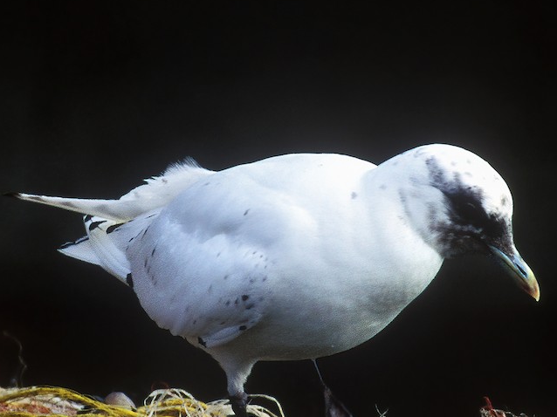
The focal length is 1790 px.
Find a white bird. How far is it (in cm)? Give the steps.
Location: (295, 257)
Opposite edges: (65, 253), (509, 220)
Span in pixels = sqrt((509 - 65)^2 + (253 - 220)^2) = 445 px
Physical span: about 31.0 cm
Distance from the camera = focal length * physical span / span in pixels = 1790 * 31.0 / 445 = 124.7 cm
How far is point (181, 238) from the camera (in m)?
1.340
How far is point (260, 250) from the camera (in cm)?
124.6
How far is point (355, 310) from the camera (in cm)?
122.3
